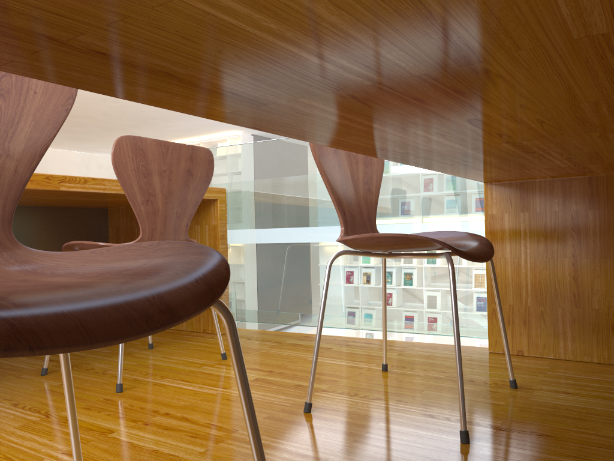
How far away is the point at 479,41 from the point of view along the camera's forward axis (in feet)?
1.40

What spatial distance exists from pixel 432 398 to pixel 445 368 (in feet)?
0.94

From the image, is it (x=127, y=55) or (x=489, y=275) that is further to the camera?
(x=489, y=275)

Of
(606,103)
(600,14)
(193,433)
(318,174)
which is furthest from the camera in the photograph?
(318,174)

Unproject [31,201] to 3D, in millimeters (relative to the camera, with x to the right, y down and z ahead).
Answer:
(-1040, -110, 2008)

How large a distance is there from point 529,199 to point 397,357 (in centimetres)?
65

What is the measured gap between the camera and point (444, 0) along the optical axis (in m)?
0.35

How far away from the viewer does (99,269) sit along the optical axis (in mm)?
598

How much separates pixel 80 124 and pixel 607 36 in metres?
9.91

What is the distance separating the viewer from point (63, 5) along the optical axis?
34 cm

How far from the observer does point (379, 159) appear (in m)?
1.51

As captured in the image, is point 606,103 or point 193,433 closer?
point 606,103

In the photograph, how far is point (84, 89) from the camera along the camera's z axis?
1.74ft

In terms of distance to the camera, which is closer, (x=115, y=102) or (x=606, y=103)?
(x=606, y=103)

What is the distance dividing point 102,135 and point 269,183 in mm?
8740

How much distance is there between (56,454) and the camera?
1.01 meters

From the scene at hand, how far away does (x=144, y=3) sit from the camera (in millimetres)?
339

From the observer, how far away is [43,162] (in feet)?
36.2

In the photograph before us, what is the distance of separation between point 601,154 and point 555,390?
593mm

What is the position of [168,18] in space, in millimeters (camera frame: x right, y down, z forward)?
(-94, -145, 363)

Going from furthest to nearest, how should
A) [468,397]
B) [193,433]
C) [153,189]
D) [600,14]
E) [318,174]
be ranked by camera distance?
[318,174] > [153,189] > [468,397] > [193,433] > [600,14]

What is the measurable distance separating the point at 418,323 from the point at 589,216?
666 mm

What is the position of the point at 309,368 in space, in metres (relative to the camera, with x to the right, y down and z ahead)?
(0.01, 0.42, 1.60)
